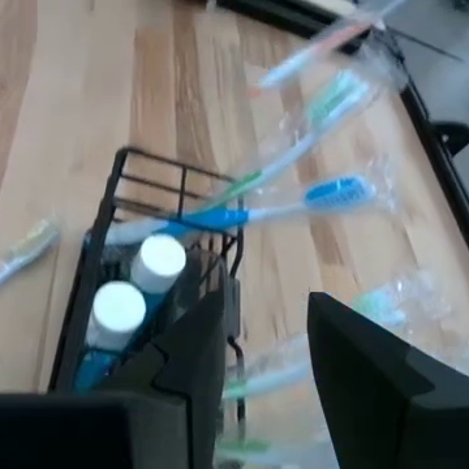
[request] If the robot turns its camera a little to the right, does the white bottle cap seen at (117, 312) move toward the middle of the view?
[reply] no
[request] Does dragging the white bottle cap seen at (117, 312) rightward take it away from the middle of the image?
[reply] no
